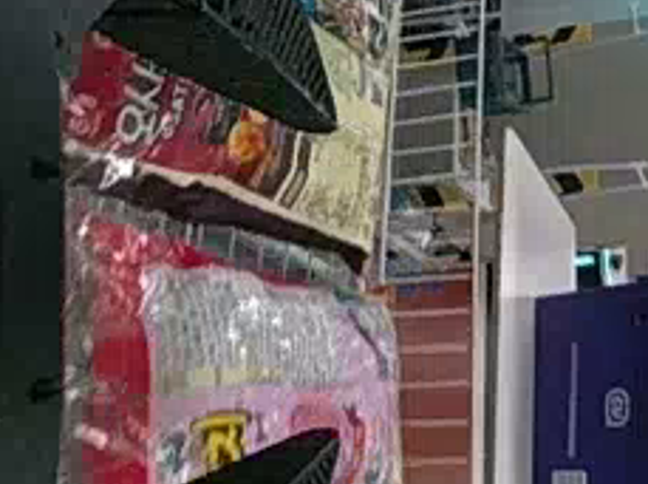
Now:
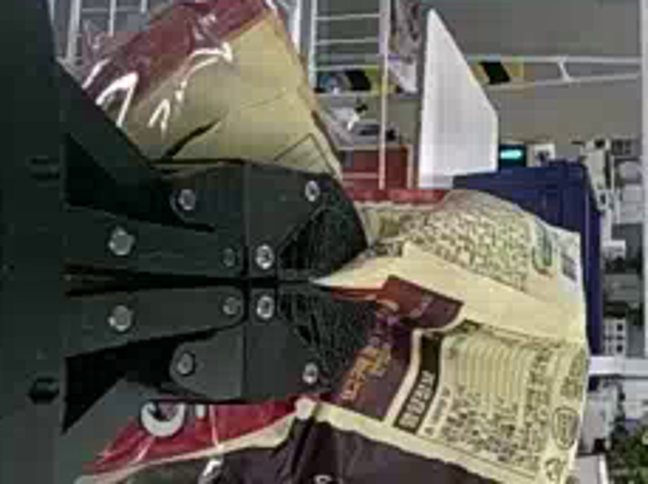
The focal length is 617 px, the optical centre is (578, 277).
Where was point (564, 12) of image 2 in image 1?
[637, 118]
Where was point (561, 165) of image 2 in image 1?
out of view
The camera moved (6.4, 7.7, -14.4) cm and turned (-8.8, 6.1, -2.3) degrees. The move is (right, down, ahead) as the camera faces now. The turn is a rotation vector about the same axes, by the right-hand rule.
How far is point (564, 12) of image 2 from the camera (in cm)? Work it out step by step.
Same point in image 1: (637, 118)
Lens distortion: small
Corrected for the turn = (637, 118) rotated by (8.8, -6.1, 2.3) degrees = (581, 14)
Parallax in x = 581 - 564 = 17 px
Pixels from centre = 581 - 578 = 3 px
Depth = (focal length × move right - pixels from centre × move ahead) / parallax = (617 × 6.4 - 3 × (-14.4)) / 17 = (3948.8 - (-43.2)) / 17 = 3992 / 17 = 234.8 cm
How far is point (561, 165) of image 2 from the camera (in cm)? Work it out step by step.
Same point in image 1: out of view, so can't triangulate
Estimated depth ≈ 141.5 cm
